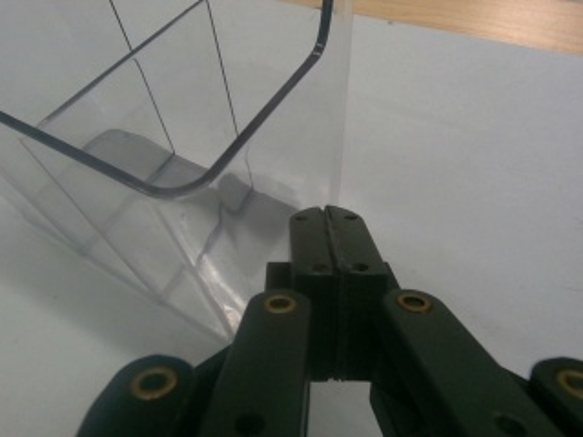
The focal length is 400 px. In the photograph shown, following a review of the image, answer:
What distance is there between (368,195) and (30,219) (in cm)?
14.1

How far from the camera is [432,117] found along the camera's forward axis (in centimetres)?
18.8

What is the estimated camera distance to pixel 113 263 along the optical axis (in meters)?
0.14

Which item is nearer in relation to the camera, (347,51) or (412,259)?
(412,259)

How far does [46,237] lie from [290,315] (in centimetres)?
13.9

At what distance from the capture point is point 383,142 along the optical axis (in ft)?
0.60

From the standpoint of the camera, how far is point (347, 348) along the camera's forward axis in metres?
0.08

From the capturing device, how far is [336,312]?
0.08 metres

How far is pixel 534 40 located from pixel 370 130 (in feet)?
0.50

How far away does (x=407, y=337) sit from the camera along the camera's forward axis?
63 mm

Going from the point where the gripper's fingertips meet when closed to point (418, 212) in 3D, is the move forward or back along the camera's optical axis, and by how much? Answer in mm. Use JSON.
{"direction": "forward", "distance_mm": 46}

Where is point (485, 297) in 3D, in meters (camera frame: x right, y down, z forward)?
(0.067, 0.027, 0.137)

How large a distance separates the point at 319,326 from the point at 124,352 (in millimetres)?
87

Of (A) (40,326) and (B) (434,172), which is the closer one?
(A) (40,326)

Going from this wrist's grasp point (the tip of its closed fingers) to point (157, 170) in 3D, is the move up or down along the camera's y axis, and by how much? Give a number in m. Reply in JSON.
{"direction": "up", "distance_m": 0.028}

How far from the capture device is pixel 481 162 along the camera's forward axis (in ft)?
0.56

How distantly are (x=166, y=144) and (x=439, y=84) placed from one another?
140mm

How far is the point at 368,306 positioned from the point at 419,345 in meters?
0.02

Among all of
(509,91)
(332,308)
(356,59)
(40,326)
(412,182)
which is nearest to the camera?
(332,308)

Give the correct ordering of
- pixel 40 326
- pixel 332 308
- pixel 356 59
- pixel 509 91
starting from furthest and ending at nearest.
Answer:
pixel 356 59
pixel 509 91
pixel 40 326
pixel 332 308

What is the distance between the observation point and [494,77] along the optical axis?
20.2 cm

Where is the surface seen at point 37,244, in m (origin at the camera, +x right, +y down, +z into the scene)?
(-0.104, 0.011, 0.161)

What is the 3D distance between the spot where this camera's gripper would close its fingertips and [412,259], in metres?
0.05

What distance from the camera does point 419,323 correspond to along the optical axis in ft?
0.22

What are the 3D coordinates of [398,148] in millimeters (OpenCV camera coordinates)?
(48, -32, 179)

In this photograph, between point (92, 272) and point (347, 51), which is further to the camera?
point (347, 51)

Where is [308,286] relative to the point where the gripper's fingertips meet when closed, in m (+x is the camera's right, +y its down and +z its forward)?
(-0.004, 0.007, -0.035)
